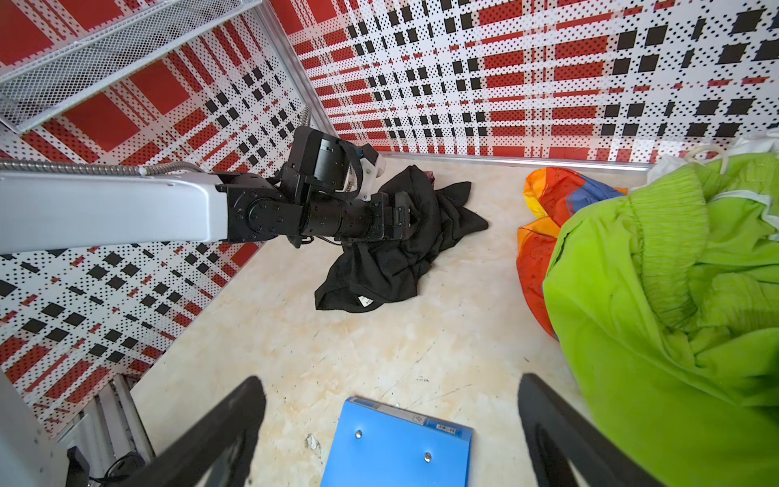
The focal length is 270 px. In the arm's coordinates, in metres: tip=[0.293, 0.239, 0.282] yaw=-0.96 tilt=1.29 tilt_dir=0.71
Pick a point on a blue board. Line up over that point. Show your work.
Blue board: pixel (379, 459)
Spot straight below the gripper: below the image
Gap right in the image ~ -0.103 m
Gap up in the image ~ 0.027 m
Image right, in the arm's axes = (cos(yaw), sin(yaw)) = (cos(-0.96), sin(-0.96)) = (0.574, -0.819)
Image up, in the arm's axes = (-sin(yaw), cos(yaw)) = (0.819, 0.574)
Move = gap right * image right + gap up * image up = -0.103 * (0.574, -0.819) + 0.027 * (0.819, 0.574) = (-0.037, 0.100) m
Goal = tip + move = (0.293, 0.239) + (-0.037, 0.100) = (0.256, 0.339) m
Length of the move = sqrt((-0.037)**2 + 0.100**2) = 0.107 m
Lined up before moving (within 0.02 m)? 0.107 >= 0.02, so no
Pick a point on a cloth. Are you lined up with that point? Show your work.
Cloth: pixel (377, 271)
Spot straight below the gripper: below the image
Gap right in the image ~ -0.096 m
Gap up in the image ~ 0.242 m
Image right, in the arm's axes = (cos(yaw), sin(yaw)) = (cos(-0.96), sin(-0.96)) = (0.574, -0.819)
Image up, in the arm's axes = (-sin(yaw), cos(yaw)) = (0.819, 0.574)
Move = gap right * image right + gap up * image up = -0.096 * (0.574, -0.819) + 0.242 * (0.819, 0.574) = (0.143, 0.218) m
Goal = tip + move = (0.293, 0.239) + (0.143, 0.218) = (0.436, 0.457) m
Length of the move = sqrt(0.143**2 + 0.218**2) = 0.261 m
Lined up (within 0.02 m)? 0.261 >= 0.02, so no
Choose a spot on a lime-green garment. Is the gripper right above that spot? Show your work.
Lime-green garment: pixel (661, 285)
Spot straight below the gripper: below the image
Gap right in the image ~ 0.189 m
Gap up in the image ~ 0.107 m
Image right, in the arm's axes = (cos(yaw), sin(yaw)) = (cos(-0.96), sin(-0.96)) = (0.574, -0.819)
Image up, in the arm's axes = (-sin(yaw), cos(yaw)) = (0.819, 0.574)
Move = gap right * image right + gap up * image up = 0.189 * (0.574, -0.819) + 0.107 * (0.819, 0.574) = (0.196, -0.093) m
Goal = tip + move = (0.293, 0.239) + (0.196, -0.093) = (0.489, 0.146) m
Length of the move = sqrt(0.196**2 + (-0.093)**2) = 0.217 m
Lined up (within 0.02 m)? 0.217 >= 0.02, so no
